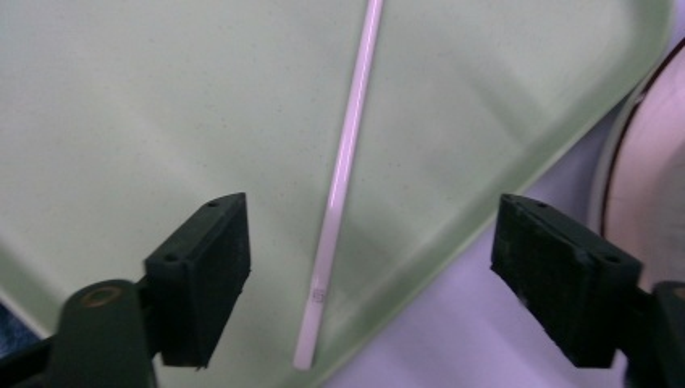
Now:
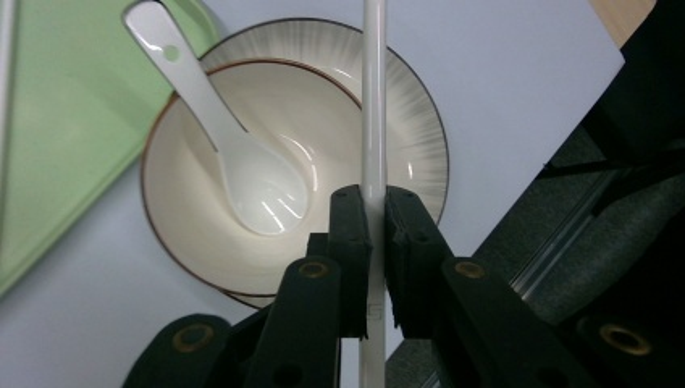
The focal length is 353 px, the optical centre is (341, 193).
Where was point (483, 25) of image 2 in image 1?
out of view
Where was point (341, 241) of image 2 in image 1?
on the gripper
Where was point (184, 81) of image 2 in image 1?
out of view
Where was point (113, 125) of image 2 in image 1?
[488, 130]
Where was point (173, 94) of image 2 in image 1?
out of view
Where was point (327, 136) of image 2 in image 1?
out of view
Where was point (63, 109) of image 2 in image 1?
[426, 103]
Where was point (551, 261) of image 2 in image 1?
out of view
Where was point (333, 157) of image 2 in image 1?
out of view
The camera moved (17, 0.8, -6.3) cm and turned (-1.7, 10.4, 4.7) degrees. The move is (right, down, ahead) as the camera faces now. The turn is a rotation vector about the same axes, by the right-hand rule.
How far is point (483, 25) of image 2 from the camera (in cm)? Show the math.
In image 1: out of view, so can't triangulate
Estimated depth ≈ 26.9 cm
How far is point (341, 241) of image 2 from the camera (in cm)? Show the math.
In image 1: it moves with the camera, so can't triangulate
Estimated depth ≈ 7.7 cm
